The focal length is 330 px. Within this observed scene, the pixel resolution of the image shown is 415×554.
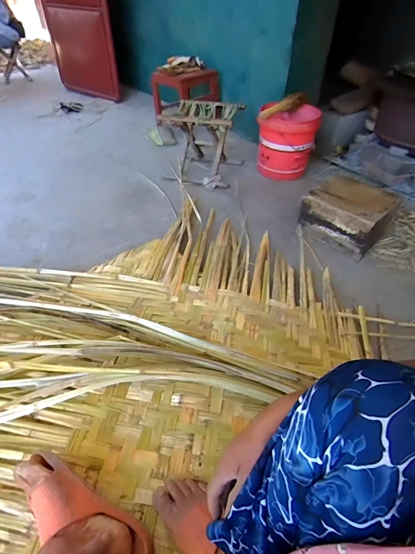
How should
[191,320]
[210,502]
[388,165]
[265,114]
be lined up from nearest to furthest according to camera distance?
[210,502]
[191,320]
[265,114]
[388,165]

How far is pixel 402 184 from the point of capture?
1.51 m

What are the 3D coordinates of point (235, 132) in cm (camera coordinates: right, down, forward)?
(17.3, -87.7, 202.2)

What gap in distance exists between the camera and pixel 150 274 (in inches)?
40.32

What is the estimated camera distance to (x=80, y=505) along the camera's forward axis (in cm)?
52.2

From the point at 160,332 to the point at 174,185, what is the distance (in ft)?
2.96

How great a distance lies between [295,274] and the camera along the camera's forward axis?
1042 mm

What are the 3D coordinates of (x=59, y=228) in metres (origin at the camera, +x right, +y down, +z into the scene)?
(-0.545, -0.177, 1.227)

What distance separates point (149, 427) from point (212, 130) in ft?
3.91

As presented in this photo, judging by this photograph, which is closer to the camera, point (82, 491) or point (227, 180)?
point (82, 491)

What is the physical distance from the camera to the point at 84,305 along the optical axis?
3.023 feet

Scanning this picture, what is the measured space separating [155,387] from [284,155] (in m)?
1.20

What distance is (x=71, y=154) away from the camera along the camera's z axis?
6.239 ft

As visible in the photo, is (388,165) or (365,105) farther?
(365,105)

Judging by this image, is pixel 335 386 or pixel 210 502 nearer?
pixel 335 386

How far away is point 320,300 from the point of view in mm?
975

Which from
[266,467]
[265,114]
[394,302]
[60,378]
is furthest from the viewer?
[265,114]

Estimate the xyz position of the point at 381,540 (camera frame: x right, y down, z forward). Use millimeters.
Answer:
(142, 214, 271)

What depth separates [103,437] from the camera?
670mm

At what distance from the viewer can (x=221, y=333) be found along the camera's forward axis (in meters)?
0.85

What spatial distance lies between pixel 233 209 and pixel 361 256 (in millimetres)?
541

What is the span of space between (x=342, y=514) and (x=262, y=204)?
1.19m

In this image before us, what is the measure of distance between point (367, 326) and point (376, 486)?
715 mm
